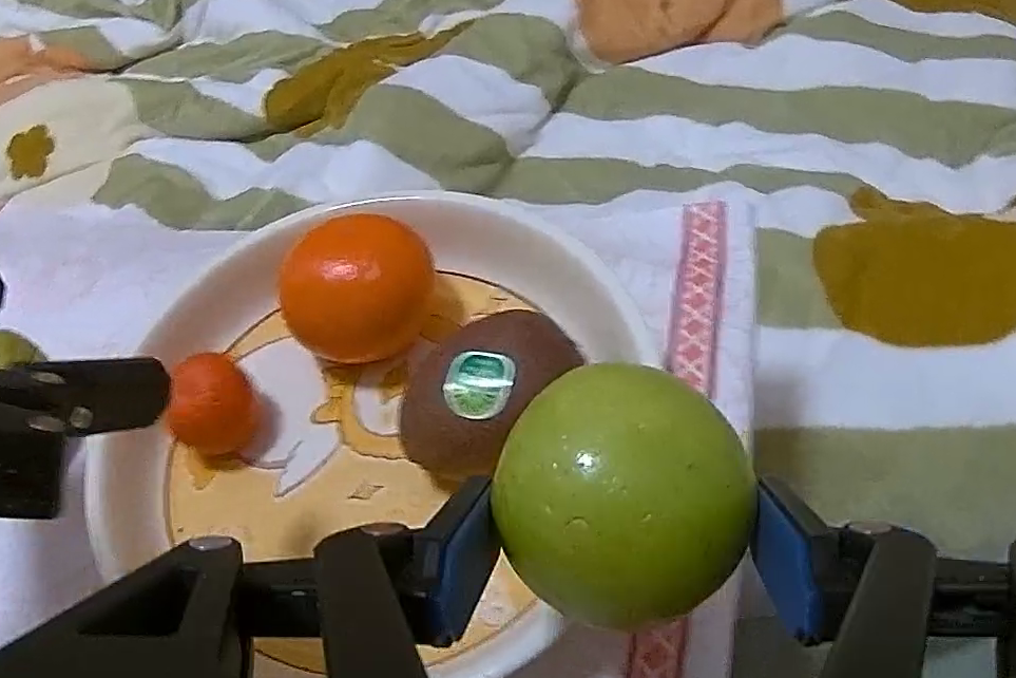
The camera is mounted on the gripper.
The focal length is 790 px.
[INFO] camera range to the green apple @ (x=626, y=496): 11.8 centimetres
[INFO] the cream plate @ (x=125, y=502) distance from viewpoint: 22.6 centimetres
[INFO] the kiwi @ (x=483, y=401) / the small green fruit @ (x=0, y=349) distance: 20.7 centimetres
[INFO] depth to the small mandarin @ (x=214, y=401): 24.2 centimetres
